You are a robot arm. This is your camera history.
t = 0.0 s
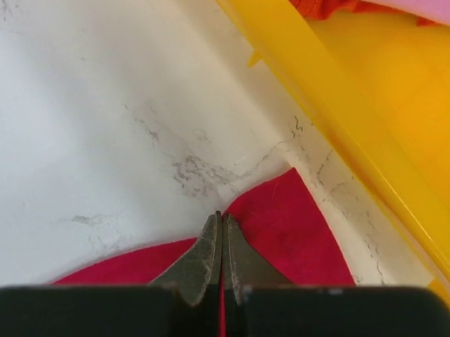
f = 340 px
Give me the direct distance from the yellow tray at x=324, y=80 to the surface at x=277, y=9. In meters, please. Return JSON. {"result_m": 0.022}
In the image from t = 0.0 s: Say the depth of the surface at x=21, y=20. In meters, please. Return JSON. {"result_m": 0.146}
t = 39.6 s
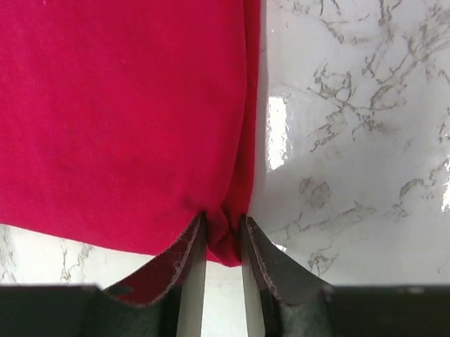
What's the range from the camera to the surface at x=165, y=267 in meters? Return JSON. {"result_m": 0.089}
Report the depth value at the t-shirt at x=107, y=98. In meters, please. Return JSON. {"result_m": 0.158}
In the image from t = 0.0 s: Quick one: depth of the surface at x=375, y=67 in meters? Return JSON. {"result_m": 0.149}
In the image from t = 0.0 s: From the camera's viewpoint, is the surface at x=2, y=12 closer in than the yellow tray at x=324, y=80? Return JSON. {"result": false}
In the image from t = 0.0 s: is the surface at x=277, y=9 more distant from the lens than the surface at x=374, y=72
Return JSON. {"result": false}
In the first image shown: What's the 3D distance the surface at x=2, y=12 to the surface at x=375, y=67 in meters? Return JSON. {"result_m": 0.162}
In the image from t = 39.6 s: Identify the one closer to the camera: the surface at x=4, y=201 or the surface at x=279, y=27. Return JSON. {"result": "surface at x=279, y=27"}
